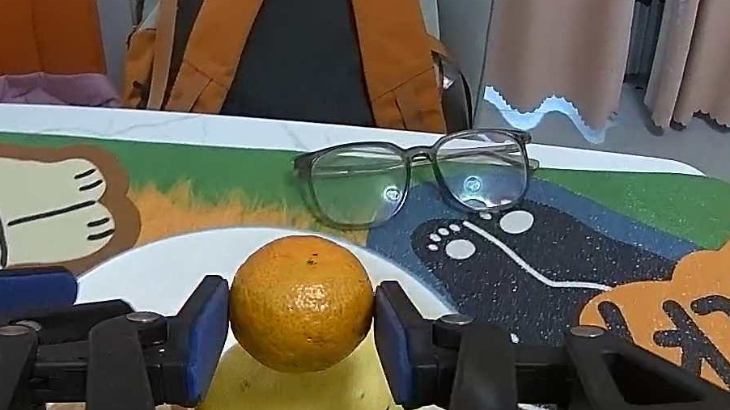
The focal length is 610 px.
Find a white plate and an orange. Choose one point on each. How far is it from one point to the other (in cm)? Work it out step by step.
White plate: pixel (159, 275), depth ~ 26.3 cm
Orange: pixel (303, 297), depth ~ 13.7 cm
Offset across the image ~ 6.9 cm
Depth offset = 26.3 - 13.7 = 12.6 cm
Total distance = sqrt(offset across the image**2 + depth offset**2) = sqrt(6.9**2 + 12.6**2) = 14.4 cm
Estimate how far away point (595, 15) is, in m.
1.32
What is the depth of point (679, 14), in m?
1.25
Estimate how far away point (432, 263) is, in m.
0.30
